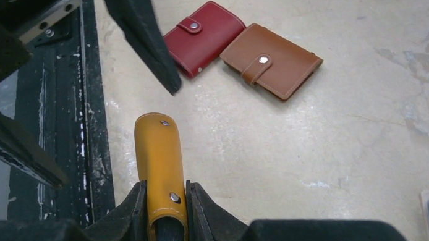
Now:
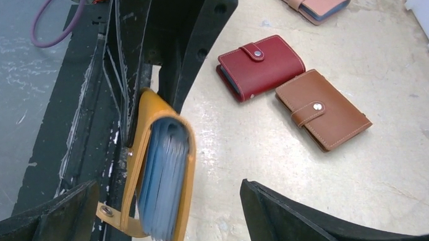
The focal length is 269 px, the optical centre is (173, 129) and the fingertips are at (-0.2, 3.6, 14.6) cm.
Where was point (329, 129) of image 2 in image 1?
[280, 78]
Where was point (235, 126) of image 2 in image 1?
[191, 104]
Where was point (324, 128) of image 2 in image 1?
[275, 79]
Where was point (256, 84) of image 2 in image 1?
[200, 57]
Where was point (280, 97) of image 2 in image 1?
[227, 62]
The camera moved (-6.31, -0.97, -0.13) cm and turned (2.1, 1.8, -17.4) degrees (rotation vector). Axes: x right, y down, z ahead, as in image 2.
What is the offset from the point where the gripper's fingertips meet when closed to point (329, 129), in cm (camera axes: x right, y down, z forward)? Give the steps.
In image 1: (280, 78)
Lens distortion: small
Corrected for the turn = (280, 78) rotated by (-2.1, -1.8, 17.4) degrees = (279, 121)
Parallax in x = 279 - 329 = -50 px
Pixels from centre = 279 - 173 = 106 px
Depth = (focal length * move right - pixels from centre * move ahead) / parallax = (269 * (-6.31) - 106 * (-0.13)) / (-50) = (-1697.39 - (-13.78)) / (-50) = -1683.61 / (-50) = 33.7 cm
Right of the camera = (x - centre x) * depth / focal length = (329 - 173) * 33.7 / 269 = 19.5 cm
Down from the camera = (y - centre y) * depth / focal length = (129 - 129) * 33.7 / 269 = 0.0 cm
Offset = (right, down, depth) - fingertips = (19.5, 0.0, 33.7) - (-0.2, 3.6, 14.6) = (19.7, -3.6, 19.1) cm
Would closing now pinch that exact spot? no
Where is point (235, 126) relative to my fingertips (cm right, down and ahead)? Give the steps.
In image 1: (191, 104)
Lens distortion: small
Corrected for the turn = (191, 104) rotated by (-2.1, -1.8, 17.4) degrees = (188, 119)
Parallax in x = 188 - 235 = -47 px
Pixels from centre = 188 - 173 = 15 px
Depth = (focal length * move right - pixels from centre * move ahead) / parallax = (269 * (-6.31) - 15 * (-0.13)) / (-47) = (-1697.39 - (-1.95)) / (-47) = -1695.44 / (-47) = 36.1 cm
Right of the camera = (x - centre x) * depth / focal length = (235 - 173) * 36.1 / 269 = 8.3 cm
Down from the camera = (y - centre y) * depth / focal length = (126 - 129) * 36.1 / 269 = -0.4 cm
Offset = (right, down, depth) - fingertips = (8.3, -0.4, 36.1) - (-0.2, 3.6, 14.6) = (8.5, -4.0, 21.5) cm
Would closing now pinch that exact spot? no
